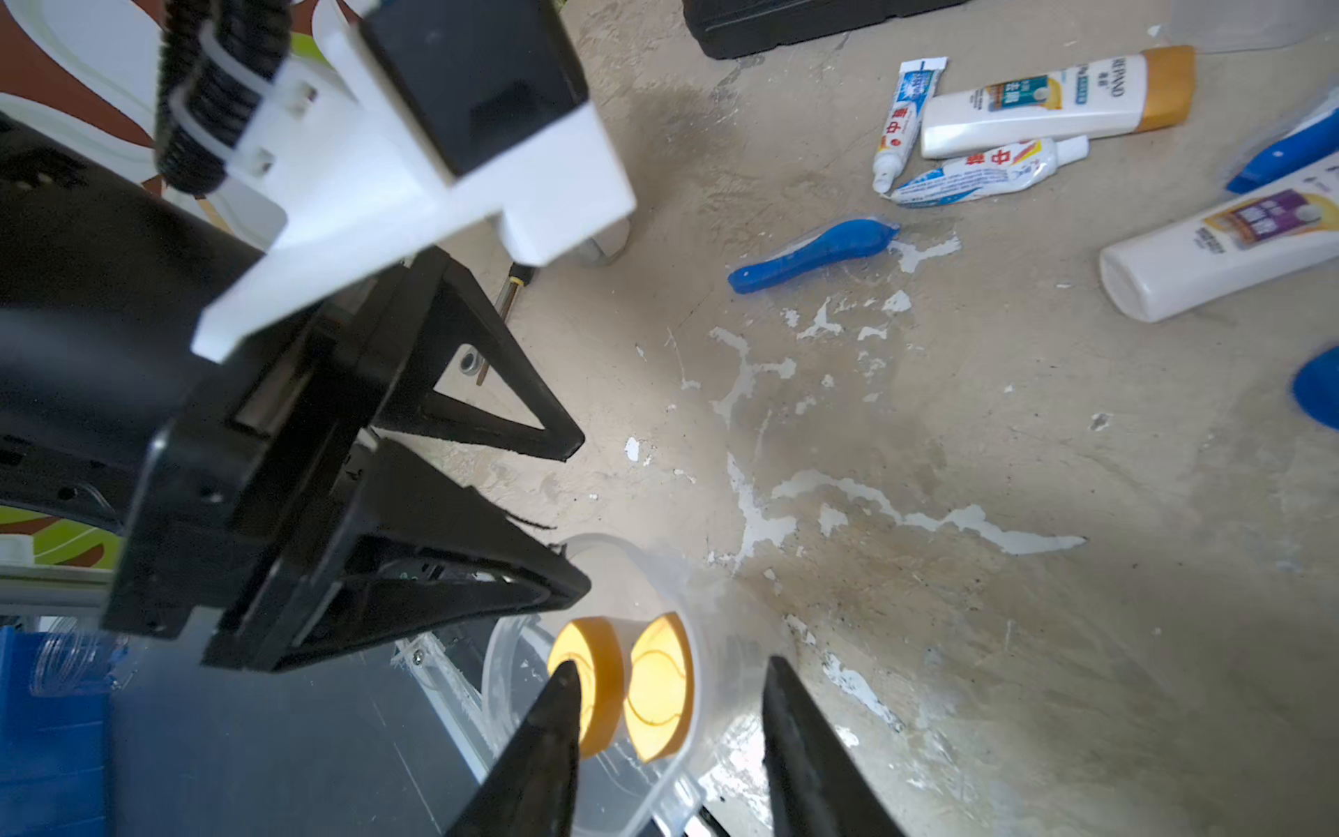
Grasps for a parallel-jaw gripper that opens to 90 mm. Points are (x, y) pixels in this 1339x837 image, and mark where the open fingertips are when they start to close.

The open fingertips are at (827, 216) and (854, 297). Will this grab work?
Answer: Yes

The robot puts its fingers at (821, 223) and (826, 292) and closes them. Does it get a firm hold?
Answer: Yes

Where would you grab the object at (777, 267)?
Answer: [[810, 292], [810, 232]]

